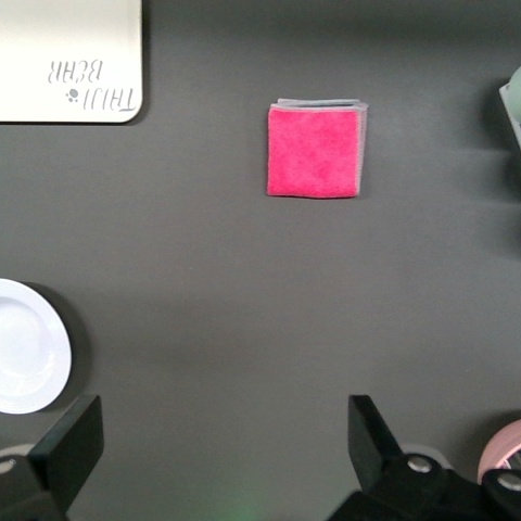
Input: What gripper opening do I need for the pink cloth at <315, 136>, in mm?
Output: 117
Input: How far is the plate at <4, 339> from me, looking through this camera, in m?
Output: 0.675
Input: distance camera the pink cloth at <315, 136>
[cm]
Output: 53.7
